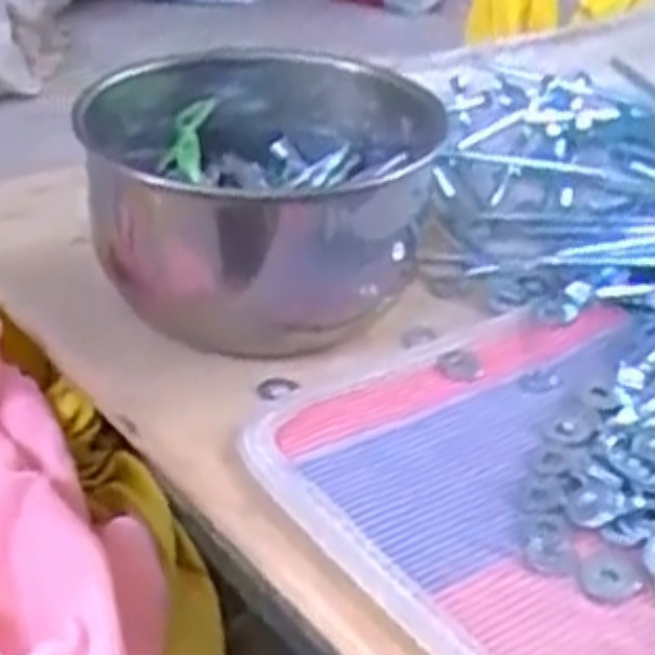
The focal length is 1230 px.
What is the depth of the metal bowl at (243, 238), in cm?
60.8
